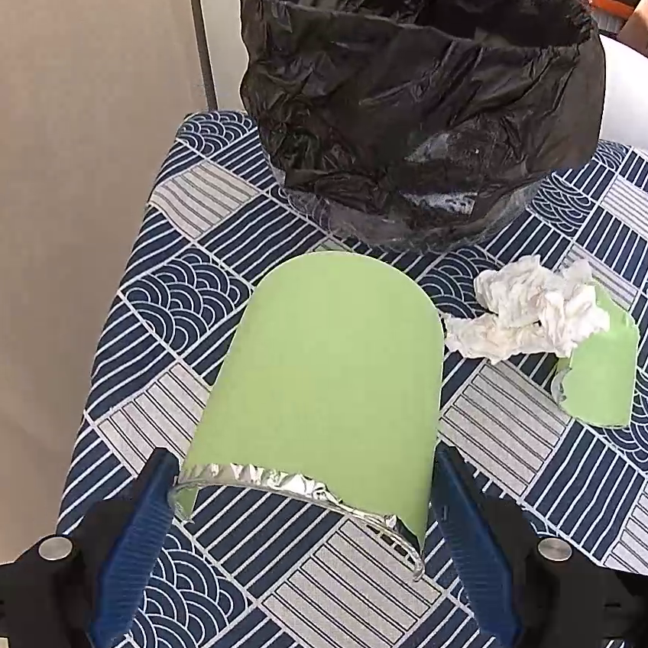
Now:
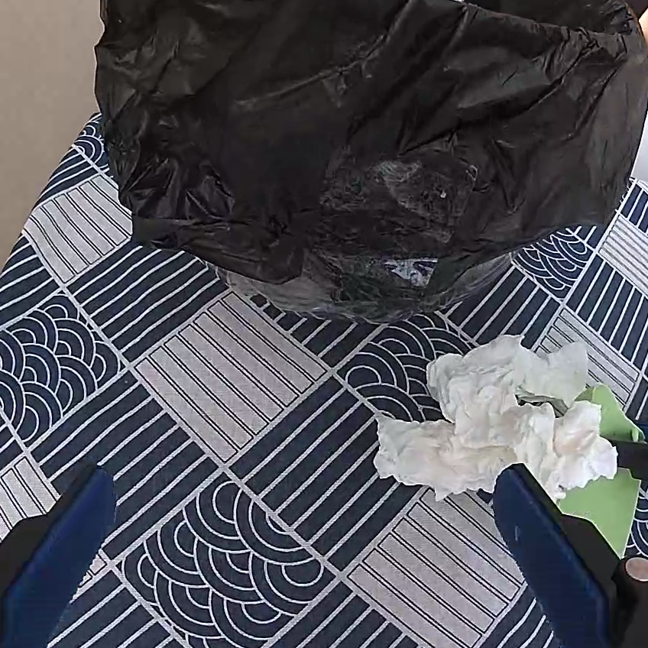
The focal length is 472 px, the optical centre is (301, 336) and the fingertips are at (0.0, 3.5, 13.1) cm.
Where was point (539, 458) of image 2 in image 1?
[556, 320]
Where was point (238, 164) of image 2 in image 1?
[358, 137]
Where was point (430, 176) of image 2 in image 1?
[468, 141]
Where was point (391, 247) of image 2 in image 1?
[447, 188]
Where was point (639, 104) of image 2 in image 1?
[597, 87]
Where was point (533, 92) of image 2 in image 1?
[523, 87]
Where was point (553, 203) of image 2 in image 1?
[545, 154]
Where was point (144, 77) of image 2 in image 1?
[291, 84]
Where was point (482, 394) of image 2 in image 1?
[514, 290]
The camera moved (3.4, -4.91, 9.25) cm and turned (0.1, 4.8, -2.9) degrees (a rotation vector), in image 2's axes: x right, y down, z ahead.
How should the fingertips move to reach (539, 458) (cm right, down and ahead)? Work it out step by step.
Match in image 1: (556, 320)
Lens distortion: too large to triangulate
Depth by eye ≈ 16.8 cm
Right of the camera ≈ 9.6 cm
Down from the camera ≈ 4.9 cm
From the fingertips = (right, down, depth) − fingertips = (9.6, 4.9, 16.8) − (0.0, 3.5, 13.1) = (9.6, 1.4, 3.7) cm
Between the fingers? no
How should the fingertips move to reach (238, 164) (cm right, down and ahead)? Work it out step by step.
Match in image 1: (358, 137)
Lens distortion: too large to triangulate
Depth by eye ≈ 13.3 cm
Right of the camera ≈ -1.9 cm
Down from the camera ≈ -5.1 cm
From the fingertips = (right, down, depth) − fingertips = (-1.9, -5.1, 13.3) − (0.0, 3.5, 13.1) = (-1.9, -8.6, 0.2) cm
Between the fingers? no
